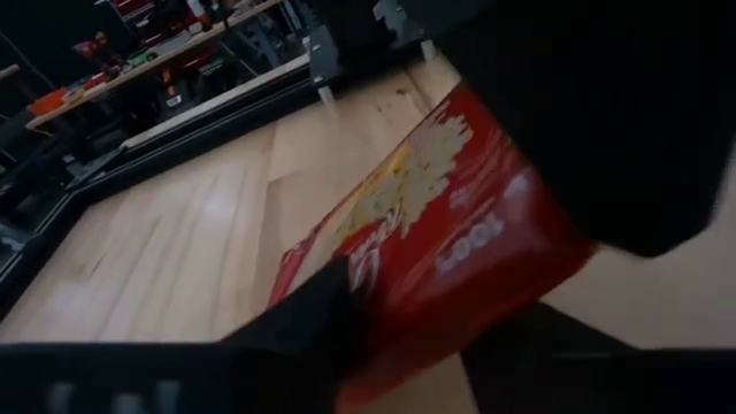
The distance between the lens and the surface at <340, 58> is 14.8in.
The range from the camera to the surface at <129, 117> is 92.5in.
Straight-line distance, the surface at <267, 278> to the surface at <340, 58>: 9.9in.
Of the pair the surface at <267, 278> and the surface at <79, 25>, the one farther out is the surface at <79, 25>.
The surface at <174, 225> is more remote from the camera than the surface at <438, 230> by 9.1in.
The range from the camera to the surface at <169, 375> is 1.3in.
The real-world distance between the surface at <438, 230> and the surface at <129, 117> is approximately 110.9in.
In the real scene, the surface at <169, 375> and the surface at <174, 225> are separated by 12.2in, point to point.
